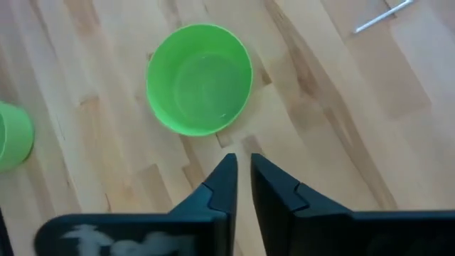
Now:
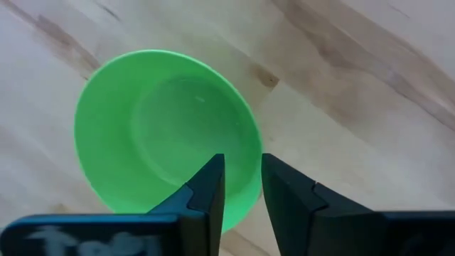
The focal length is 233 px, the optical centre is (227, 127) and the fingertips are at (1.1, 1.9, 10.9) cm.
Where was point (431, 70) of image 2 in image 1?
[345, 112]
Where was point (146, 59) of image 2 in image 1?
[212, 32]
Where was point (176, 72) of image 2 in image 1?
[220, 51]
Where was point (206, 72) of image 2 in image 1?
[240, 57]
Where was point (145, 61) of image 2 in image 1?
[210, 33]
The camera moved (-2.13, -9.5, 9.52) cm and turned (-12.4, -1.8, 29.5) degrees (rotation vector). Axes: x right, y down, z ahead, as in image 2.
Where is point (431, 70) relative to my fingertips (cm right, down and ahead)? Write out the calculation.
Same point in image 1: (345, 112)
Lens distortion: small
Without the rotation = (345, 112) rotated by (12.4, 1.8, -29.5) degrees = (324, -3)
Disparity in x = 324 - 431 = -107 px
Pixels from centre = 324 - 227 = 97 px
Depth = (focal length · move right - pixels from centre · move ahead) / disparity = (233 · (-2.13) - 97 · 9.52) / (-107) = (-496.29 - 923.44) / (-107) = -1419.73 / (-107) = 13.3 cm
Right of the camera ≈ 11.8 cm
Down from the camera ≈ -3.3 cm
From the fingertips = (right, down, depth) - fingertips = (11.8, -3.3, 13.3) - (1.1, 1.9, 10.9) = (10.7, -5.2, 2.4) cm
Between the fingers? no
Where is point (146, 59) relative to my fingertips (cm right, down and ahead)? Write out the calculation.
Same point in image 1: (212, 32)
Lens distortion: small
Without the rotation = (212, 32) rotated by (12.4, 1.8, -29.5) degrees = (154, -9)
Disparity in y = -9 - 59 = -68 px
Pixels from centre = -9 - 127 = -136 px
Depth = (focal length · move down - pixels from centre · move ahead) / disparity = (233 · (-9.5) - (-136) · 9.52) / (-68) = (-2213.5 - (-1294.72)) / (-68) = -918.78 / (-68) = 13.5 cm
Right of the camera = (x - centre x) · depth / focal length = (146 - 227) · 13.5 / 233 = -4.7 cm
Down from the camera = (y - centre y) · depth / focal length = (59 - 127) · 13.5 / 233 = -3.9 cm
From the fingertips = (right, down, depth) - fingertips = (-4.7, -3.9, 13.5) - (1.1, 1.9, 10.9) = (-5.8, -5.8, 2.6) cm
Between the fingers? no
